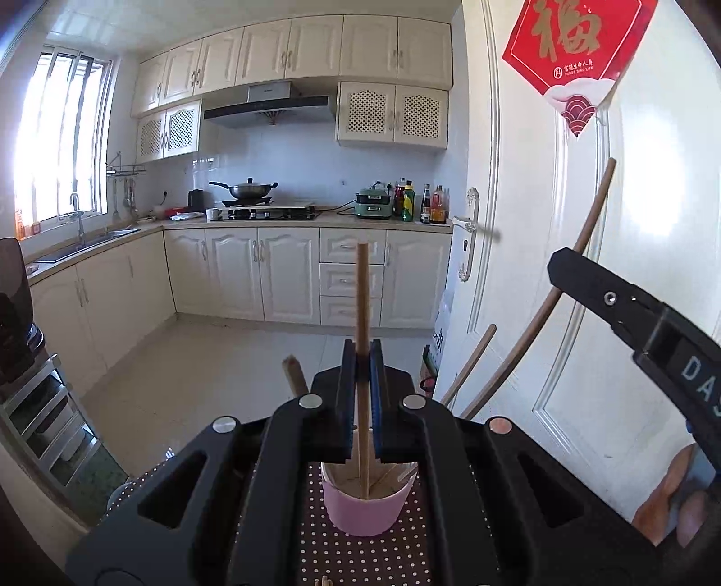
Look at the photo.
**From the camera's viewpoint, is the spot at (252,285) closer in than the pink cup at (367,507)?**
nope

**I'd like the distance from the camera to the spot at (223,274). Use meters.**
Around 1.69m.

**How far does the spot at (478,262) lie from the point of view of this shot, in meters?**
0.63m.

**the depth at the spot at (175,165), in meters?**
The spot at (175,165) sits about 1.88m away.

**In three-dimensional space, how far apart are the pink cup at (367,507) and the spot at (434,132), in meters?**
Around 1.88m, point to point.

**What's the distance to the spot at (441,396) from the camera position, in meters?**
Approximately 0.81m.

**Length of the straight line joining the spot at (478,262) and the spot at (152,156), in meters?**
Roughly 2.43m.

